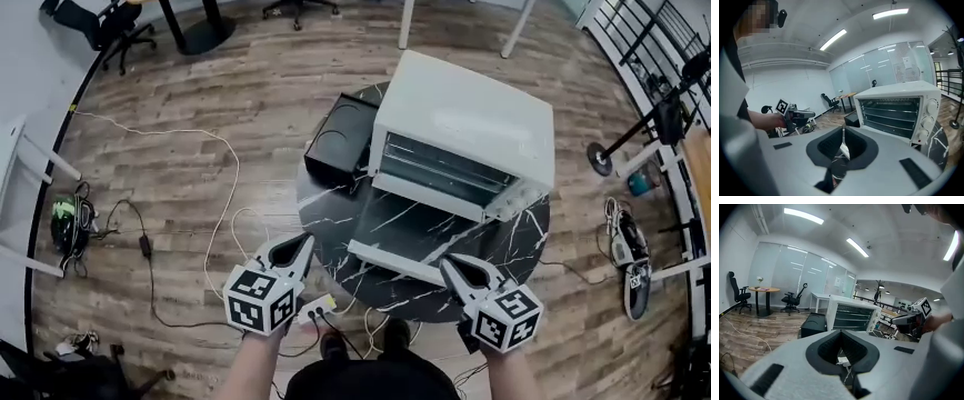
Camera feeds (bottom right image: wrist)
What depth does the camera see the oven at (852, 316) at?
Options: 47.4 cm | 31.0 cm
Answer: 47.4 cm
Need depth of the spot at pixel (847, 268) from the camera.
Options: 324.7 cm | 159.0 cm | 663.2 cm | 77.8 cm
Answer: 324.7 cm
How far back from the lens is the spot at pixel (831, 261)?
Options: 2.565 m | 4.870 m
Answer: 2.565 m
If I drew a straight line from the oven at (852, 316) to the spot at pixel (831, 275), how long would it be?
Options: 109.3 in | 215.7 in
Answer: 109.3 in
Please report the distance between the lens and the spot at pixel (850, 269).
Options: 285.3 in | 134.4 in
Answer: 134.4 in
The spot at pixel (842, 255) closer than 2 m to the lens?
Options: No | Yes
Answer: No
